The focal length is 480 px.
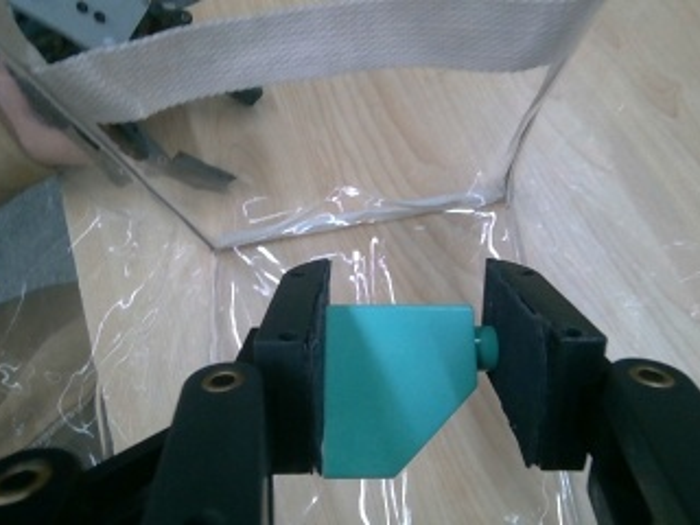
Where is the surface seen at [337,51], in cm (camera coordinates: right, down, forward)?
(-0.4, -7.8, 17.6)

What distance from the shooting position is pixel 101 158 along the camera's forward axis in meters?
0.311

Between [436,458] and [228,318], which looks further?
[228,318]

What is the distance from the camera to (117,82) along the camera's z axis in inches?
6.16

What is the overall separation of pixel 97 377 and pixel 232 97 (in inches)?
8.40

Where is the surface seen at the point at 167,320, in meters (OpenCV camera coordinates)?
(-0.117, 0.037, 0.308)

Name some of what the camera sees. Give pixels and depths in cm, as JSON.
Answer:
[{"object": "teal brick", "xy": [392, 399], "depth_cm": 9.2}]

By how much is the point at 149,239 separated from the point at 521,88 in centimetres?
27.8

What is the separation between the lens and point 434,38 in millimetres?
164

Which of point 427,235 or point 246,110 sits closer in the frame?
point 427,235

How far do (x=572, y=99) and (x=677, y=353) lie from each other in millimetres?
178

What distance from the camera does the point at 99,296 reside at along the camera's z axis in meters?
0.319

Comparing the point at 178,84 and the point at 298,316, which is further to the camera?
the point at 178,84

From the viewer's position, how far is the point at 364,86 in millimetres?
348

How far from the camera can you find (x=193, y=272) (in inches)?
12.45

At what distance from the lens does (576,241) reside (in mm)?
291

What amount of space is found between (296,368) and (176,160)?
268 mm

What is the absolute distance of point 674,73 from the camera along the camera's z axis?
31.9 centimetres
